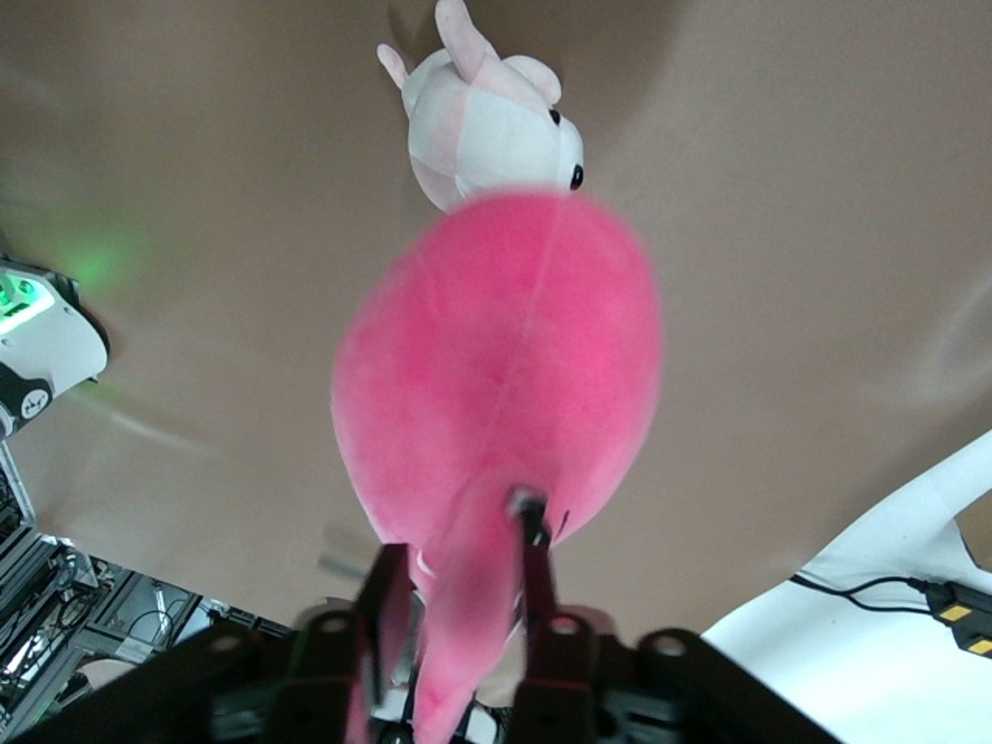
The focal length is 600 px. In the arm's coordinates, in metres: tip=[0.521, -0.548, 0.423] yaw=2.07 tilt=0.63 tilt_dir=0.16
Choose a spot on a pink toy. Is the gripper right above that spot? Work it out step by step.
Pink toy: pixel (498, 368)
Going straight down, the gripper lands at: (462, 605)
Gap right in the image ~ -0.002 m
Gap up in the image ~ 0.042 m
Image right, in the arm's axes = (cos(yaw), sin(yaw)) = (cos(2.07), sin(2.07)) = (-0.479, 0.878)
Image up, in the arm's axes = (-sin(yaw), cos(yaw)) = (-0.878, -0.479)
Move = gap right * image right + gap up * image up = -0.002 * (-0.479, 0.878) + 0.042 * (-0.878, -0.479) = (-0.036, -0.022) m
Goal = tip + move = (0.521, -0.548) + (-0.036, -0.022) = (0.485, -0.570) m
Distance to move = sqrt((-0.036)**2 + (-0.022)**2) = 0.042 m
Lined up (within 0.02 m)? 0.042 >= 0.02, so no
